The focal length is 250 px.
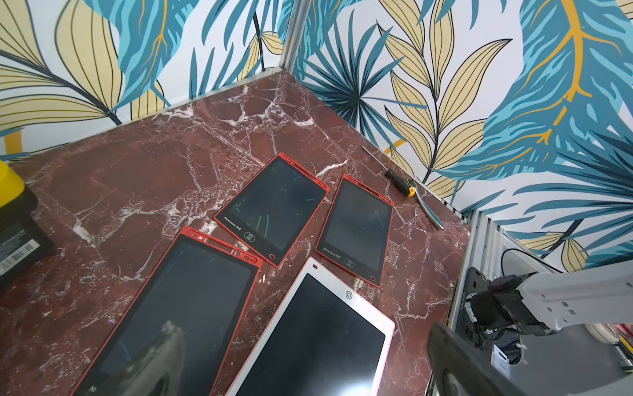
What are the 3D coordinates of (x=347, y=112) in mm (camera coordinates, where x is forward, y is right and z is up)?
(808, 100, 262)

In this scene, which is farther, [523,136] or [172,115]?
[523,136]

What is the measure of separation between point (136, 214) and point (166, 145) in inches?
5.98

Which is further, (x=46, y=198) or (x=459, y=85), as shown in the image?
(x=459, y=85)

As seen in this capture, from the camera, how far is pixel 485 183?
0.693 m

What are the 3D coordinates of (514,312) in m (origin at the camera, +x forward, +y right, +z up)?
(0.425, 0.326, -0.176)

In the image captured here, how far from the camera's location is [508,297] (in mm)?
431

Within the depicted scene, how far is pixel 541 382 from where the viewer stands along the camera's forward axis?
49.7cm

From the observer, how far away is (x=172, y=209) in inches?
16.26

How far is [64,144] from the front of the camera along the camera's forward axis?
0.416 metres

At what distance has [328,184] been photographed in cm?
58.0

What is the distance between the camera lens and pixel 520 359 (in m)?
0.508

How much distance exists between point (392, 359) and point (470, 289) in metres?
0.254

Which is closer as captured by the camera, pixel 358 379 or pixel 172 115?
pixel 358 379

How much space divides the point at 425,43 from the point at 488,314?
0.568 m

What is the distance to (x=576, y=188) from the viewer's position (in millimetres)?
591

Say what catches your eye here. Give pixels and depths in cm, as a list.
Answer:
- red-framed tablet [182, 298]: 34.9 cm

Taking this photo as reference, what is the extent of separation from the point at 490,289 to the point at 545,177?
327 millimetres
